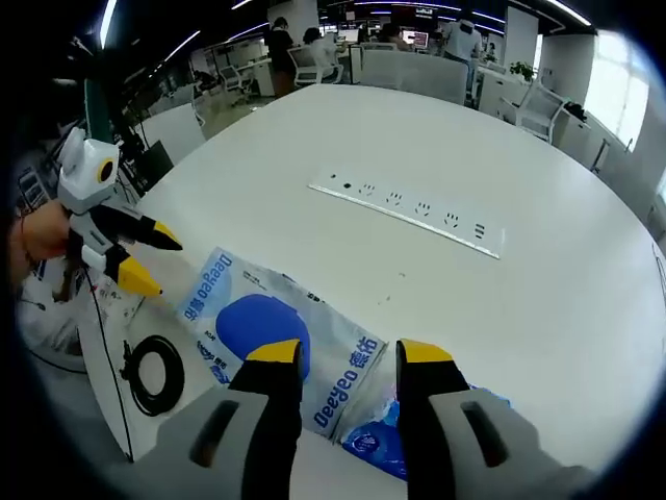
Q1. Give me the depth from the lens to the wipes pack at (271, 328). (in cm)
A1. Maybe 18.9cm.

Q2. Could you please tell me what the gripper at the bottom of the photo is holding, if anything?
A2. The gripper does not appear to be holding anything.

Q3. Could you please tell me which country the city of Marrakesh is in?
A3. Marrakesh is in Morocco.

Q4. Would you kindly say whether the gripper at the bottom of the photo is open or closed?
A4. The gripper is open, with a clear gap between its two fingers.

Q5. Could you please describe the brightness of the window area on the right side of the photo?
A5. Very bright and overexposed

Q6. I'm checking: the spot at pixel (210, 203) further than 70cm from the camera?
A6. Nope

